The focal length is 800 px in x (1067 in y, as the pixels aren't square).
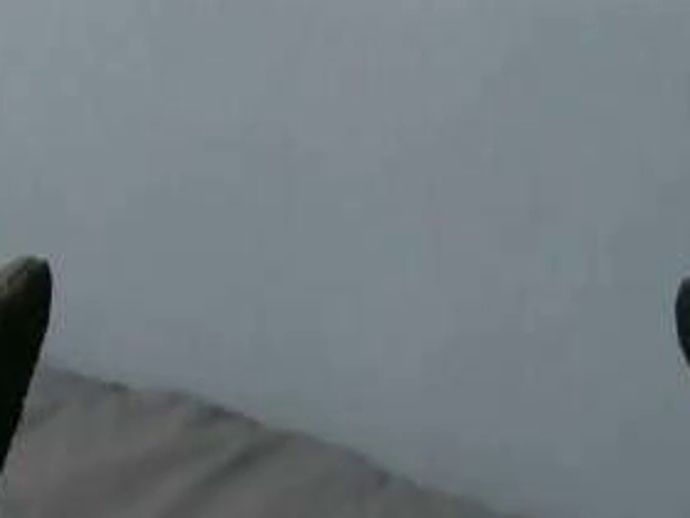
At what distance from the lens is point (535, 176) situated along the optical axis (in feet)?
2.067

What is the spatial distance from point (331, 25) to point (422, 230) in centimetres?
14.7

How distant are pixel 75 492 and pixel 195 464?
0.317 feet

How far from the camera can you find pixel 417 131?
0.655 meters

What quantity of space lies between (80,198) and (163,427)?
21.2 cm

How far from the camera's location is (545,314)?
2.139 ft

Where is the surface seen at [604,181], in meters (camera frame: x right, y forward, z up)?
(0.194, 0.614, 0.043)

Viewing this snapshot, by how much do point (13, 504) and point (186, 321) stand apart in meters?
0.236

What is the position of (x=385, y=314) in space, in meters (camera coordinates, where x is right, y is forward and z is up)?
(0.034, 0.702, -0.037)

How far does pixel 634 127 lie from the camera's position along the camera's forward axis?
59.8 centimetres

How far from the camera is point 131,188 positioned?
0.764 meters

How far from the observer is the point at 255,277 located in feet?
2.426

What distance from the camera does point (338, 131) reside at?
67.7 centimetres

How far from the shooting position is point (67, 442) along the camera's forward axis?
66.5 cm

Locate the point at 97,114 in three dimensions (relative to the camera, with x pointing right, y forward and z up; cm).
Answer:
(-23.9, 75.7, 10.4)

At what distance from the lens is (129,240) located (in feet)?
2.556

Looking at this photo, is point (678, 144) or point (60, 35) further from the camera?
point (60, 35)

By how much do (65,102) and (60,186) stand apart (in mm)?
67
